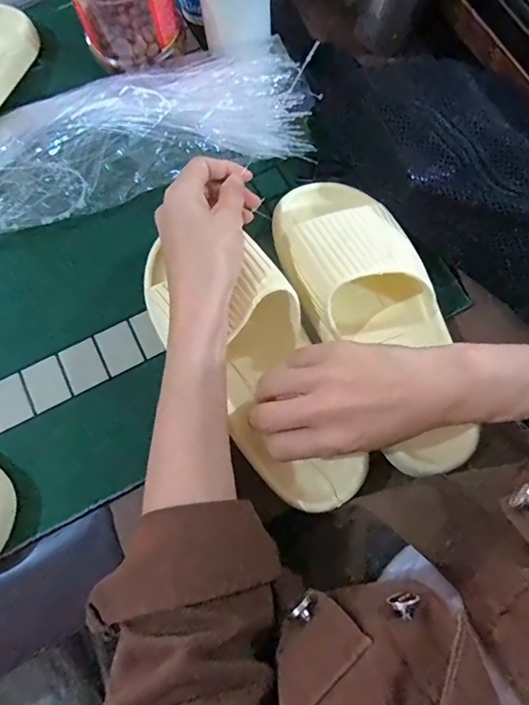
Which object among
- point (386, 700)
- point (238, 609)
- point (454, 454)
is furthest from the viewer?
point (454, 454)

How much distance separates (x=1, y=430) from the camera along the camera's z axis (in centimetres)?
36.9

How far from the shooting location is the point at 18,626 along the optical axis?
0.354 m

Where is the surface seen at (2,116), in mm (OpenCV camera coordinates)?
(-245, -223, 421)

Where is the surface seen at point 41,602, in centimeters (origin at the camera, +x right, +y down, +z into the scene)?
(-15.8, 17.5, 35.2)

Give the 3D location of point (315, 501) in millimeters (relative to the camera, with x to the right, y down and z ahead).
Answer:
(36, 103, 333)

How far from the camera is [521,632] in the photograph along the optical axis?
20.6cm

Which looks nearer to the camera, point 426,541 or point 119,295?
point 426,541

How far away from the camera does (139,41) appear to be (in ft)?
1.335

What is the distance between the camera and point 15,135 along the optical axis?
412mm

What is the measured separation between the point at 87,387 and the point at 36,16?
389mm

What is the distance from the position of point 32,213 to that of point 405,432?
0.351 meters

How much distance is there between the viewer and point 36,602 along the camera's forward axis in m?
0.351

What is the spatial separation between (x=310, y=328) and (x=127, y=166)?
0.220 m

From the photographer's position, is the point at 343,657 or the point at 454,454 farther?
the point at 454,454

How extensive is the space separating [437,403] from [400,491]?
0.080m

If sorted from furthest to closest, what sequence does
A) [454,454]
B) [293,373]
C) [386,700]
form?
[454,454] > [293,373] > [386,700]

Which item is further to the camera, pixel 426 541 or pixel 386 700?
pixel 426 541

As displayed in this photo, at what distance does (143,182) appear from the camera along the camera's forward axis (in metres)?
0.405

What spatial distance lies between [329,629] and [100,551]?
7.21 inches

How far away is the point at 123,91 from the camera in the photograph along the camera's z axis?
1.313ft

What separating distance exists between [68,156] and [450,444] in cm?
40.2

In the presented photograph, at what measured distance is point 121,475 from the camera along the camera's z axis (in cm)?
36.0
